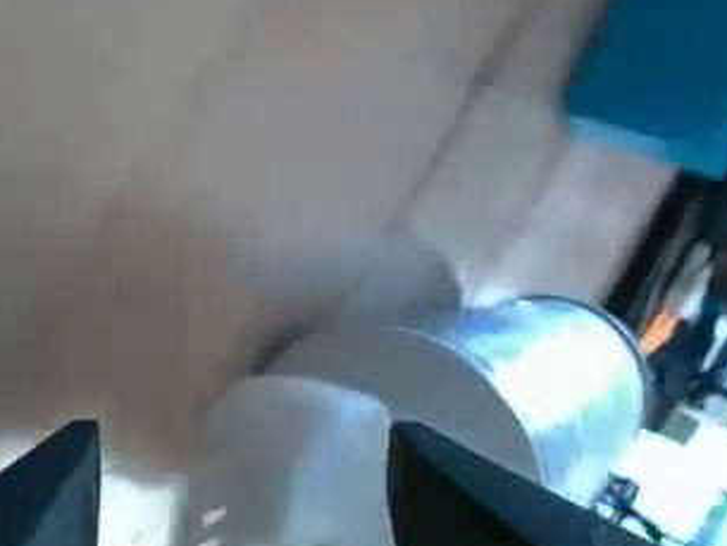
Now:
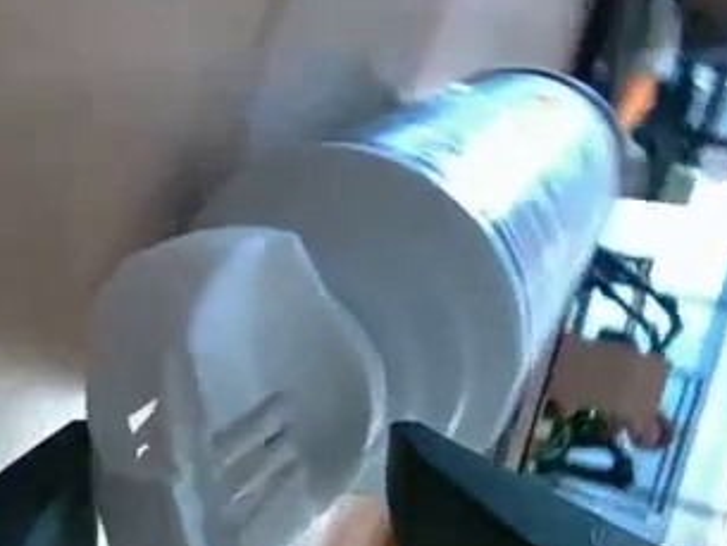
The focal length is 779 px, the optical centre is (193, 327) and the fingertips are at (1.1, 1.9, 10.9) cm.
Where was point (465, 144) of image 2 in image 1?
[519, 355]
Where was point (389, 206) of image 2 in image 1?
[451, 393]
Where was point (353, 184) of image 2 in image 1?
[423, 368]
